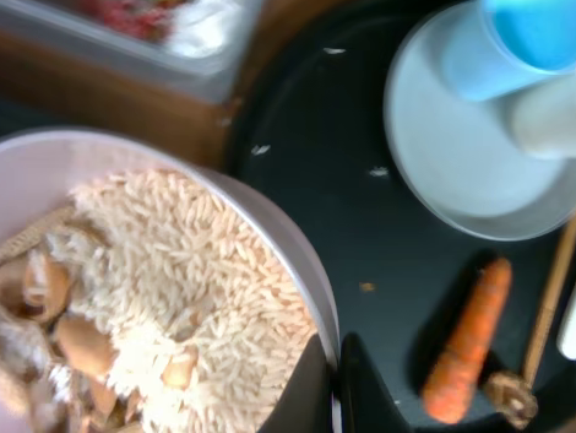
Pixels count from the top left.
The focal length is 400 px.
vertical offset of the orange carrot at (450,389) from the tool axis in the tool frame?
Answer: Down 17 centimetres.
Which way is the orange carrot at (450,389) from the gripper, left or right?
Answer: Right.
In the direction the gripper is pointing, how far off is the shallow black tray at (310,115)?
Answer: 22 centimetres.
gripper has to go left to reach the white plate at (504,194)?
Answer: No.
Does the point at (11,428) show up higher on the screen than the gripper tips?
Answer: No.
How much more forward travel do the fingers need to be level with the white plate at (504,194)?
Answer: 23 centimetres.
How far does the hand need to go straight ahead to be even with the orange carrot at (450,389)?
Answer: 13 centimetres.
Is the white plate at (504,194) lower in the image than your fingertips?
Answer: No.
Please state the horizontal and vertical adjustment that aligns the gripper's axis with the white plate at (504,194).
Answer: Right 13 centimetres, down 6 centimetres.
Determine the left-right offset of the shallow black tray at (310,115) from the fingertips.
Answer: Left 2 centimetres.
